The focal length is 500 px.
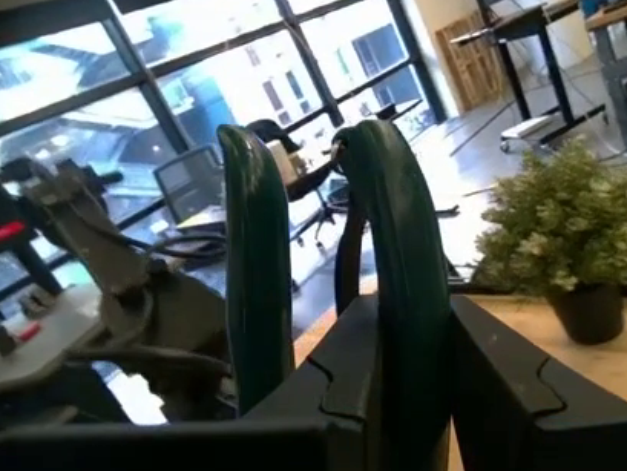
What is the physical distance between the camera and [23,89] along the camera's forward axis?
347.4 centimetres

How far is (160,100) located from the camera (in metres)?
3.98

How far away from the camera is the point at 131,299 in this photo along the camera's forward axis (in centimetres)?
40.3

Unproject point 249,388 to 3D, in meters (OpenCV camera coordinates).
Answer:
(-0.013, 0.031, 0.102)

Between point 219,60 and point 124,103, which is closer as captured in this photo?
point 124,103

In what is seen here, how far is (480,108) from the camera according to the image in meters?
5.46

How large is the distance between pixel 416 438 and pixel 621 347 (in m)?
0.52

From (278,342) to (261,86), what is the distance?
462.6 centimetres

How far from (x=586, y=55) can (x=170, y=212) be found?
10.782ft

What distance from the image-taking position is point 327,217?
4074 millimetres

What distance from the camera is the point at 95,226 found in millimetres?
457

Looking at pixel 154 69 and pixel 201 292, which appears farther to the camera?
pixel 154 69

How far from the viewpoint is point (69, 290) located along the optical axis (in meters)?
1.37

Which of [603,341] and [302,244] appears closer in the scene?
[603,341]

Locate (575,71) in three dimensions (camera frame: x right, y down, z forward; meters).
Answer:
(1.943, -1.220, 3.453)

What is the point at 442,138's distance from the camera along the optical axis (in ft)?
16.92

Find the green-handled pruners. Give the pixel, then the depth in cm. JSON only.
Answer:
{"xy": [387, 244], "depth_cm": 8.8}

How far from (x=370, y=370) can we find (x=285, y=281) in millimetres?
37
